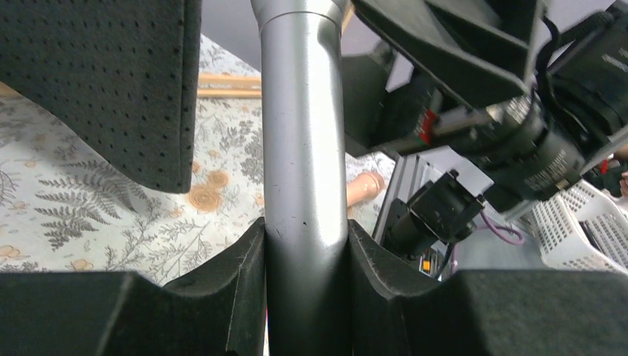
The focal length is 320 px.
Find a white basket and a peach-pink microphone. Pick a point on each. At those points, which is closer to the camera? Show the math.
White basket: at (578, 230), depth ≈ 65.2 cm
Peach-pink microphone: at (365, 187), depth ≈ 53.1 cm
Depths: 53.1 < 65.2
Closer to the camera: peach-pink microphone
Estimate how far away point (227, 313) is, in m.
0.065
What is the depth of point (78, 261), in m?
0.307
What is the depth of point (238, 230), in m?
0.411
